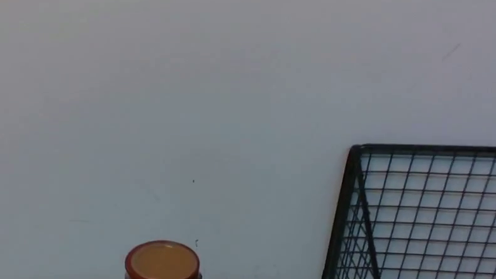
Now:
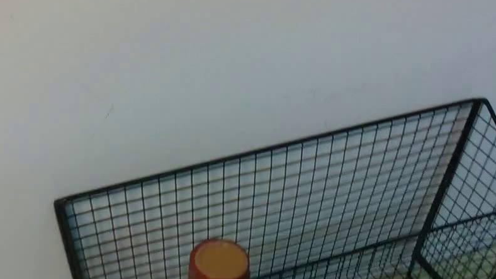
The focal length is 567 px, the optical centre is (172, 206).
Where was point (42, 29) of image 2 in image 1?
out of view
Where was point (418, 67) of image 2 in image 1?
out of view
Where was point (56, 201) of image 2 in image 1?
[354, 146]
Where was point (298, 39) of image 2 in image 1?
out of view
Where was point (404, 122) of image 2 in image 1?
out of view
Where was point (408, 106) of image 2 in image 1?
out of view
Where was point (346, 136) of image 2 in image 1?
out of view
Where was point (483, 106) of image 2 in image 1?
out of view
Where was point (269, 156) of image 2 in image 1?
out of view
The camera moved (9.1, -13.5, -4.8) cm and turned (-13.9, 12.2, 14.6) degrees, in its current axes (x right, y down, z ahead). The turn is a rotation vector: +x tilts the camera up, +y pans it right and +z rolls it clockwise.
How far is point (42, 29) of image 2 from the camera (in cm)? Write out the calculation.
Same point in image 1: out of view, so can't triangulate
Estimated depth ≈ 30.5 cm
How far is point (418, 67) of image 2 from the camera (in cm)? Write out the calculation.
Same point in image 1: out of view, so can't triangulate
Estimated depth ≈ 40.5 cm
